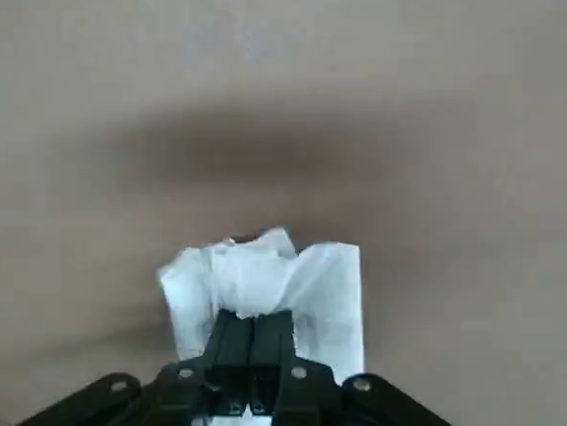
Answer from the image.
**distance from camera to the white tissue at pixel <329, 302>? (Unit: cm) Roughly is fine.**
16 cm

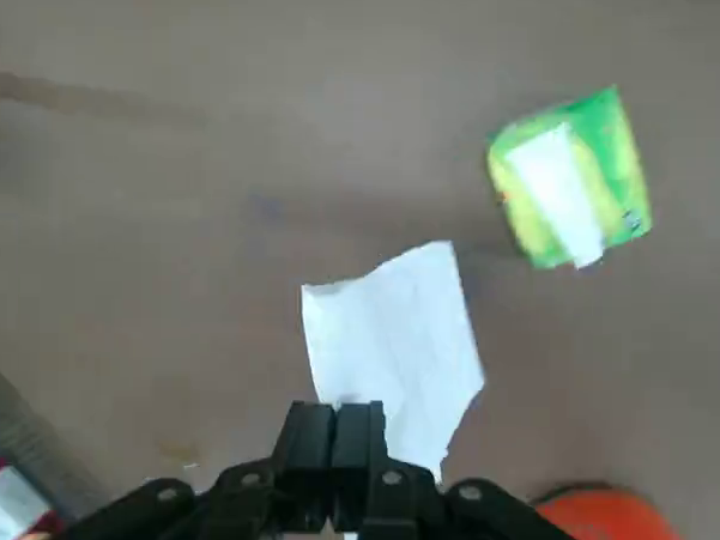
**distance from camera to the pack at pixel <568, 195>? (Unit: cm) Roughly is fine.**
38 cm

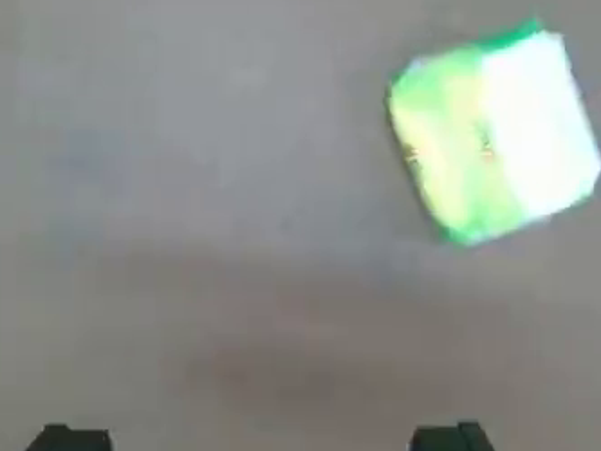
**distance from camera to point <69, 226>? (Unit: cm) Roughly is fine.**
51 cm

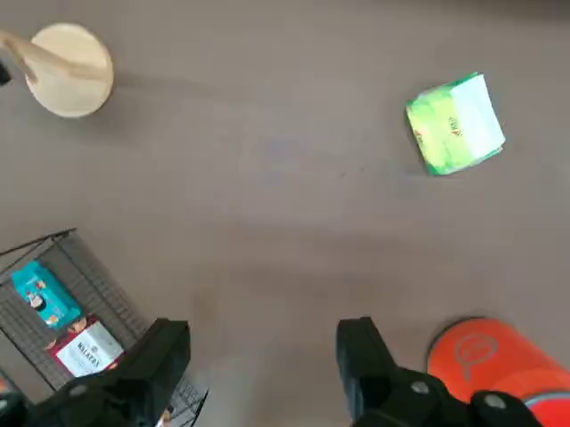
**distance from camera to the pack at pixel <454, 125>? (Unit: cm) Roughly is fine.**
51 cm

